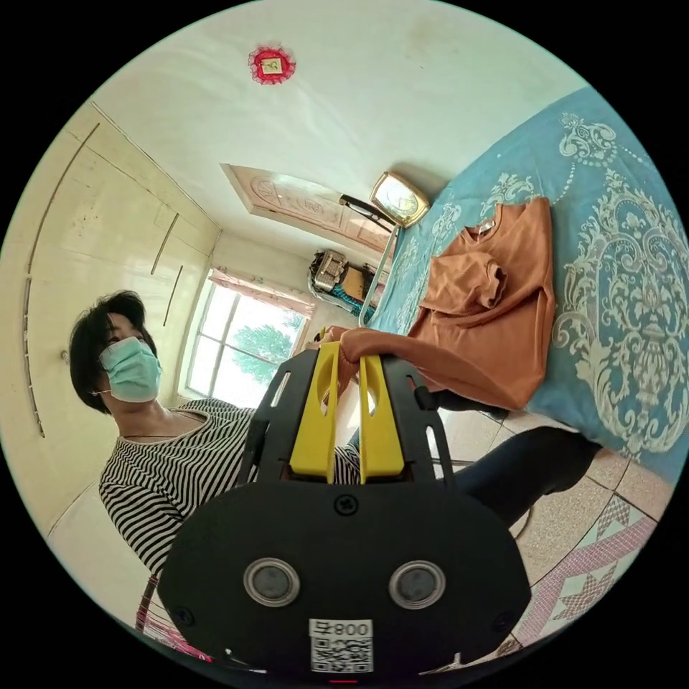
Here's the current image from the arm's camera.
[request] Relative to the camera, is pixel (186,375) farther off than pixel (284,249)? Return JSON.
[reply] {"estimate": true}
[request] depth from camera for pixel (266,257)
[cm] A rough figure will do. Return JSON.
[reply] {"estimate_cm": 400}
[request] how far apart pixel (189,361) and pixel (266,257)
[cm] A rough figure will do. Return JSON.
[reply] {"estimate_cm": 335}
[request] Which sits closer to the camera, pixel (329,171) or pixel (232,363), in this frame? Return JSON.
[reply] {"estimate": "pixel (329,171)"}
[request] From the camera, how far is pixel (249,370) in cm? A rough figure will do. Return JSON.
[reply] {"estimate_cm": 466}
[request] What's the depth to pixel (189,361) in cm? A rough figure will do. Return JSON.
[reply] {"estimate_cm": 430}
